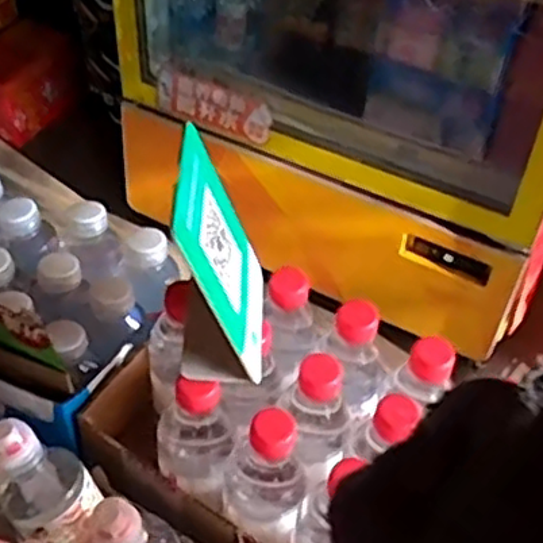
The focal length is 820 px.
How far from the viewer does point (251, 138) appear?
166.9cm

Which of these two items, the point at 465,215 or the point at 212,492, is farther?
the point at 465,215

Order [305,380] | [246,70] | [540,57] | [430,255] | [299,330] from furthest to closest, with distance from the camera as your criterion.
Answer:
[246,70] → [430,255] → [540,57] → [299,330] → [305,380]

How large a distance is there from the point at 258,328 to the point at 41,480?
0.189 meters

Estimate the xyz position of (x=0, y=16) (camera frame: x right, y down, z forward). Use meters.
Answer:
(-0.790, -0.743, 2.331)

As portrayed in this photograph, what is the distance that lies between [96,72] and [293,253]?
2.978ft

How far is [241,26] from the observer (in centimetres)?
175.0

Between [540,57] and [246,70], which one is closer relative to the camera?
[540,57]

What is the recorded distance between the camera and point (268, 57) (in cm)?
175.5

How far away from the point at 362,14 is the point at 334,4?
0.182 feet

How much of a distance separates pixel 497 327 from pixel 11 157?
1355 millimetres

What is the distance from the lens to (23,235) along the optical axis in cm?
82.6

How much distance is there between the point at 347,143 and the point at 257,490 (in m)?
1.070

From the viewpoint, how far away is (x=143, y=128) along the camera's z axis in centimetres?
182.6

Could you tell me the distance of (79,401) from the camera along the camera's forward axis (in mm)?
663

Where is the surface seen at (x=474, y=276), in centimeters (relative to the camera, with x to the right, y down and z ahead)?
(39.1, 0.9, 160.1)

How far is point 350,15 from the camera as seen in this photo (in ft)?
4.978

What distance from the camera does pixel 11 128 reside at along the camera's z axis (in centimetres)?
229.8

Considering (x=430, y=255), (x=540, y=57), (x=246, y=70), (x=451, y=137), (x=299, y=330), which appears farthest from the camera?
(x=451, y=137)

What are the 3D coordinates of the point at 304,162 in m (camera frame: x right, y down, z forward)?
(0.066, -0.219, 1.647)

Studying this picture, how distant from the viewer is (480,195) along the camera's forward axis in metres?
1.496

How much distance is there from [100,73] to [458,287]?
4.005 ft

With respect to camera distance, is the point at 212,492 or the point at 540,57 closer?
the point at 212,492
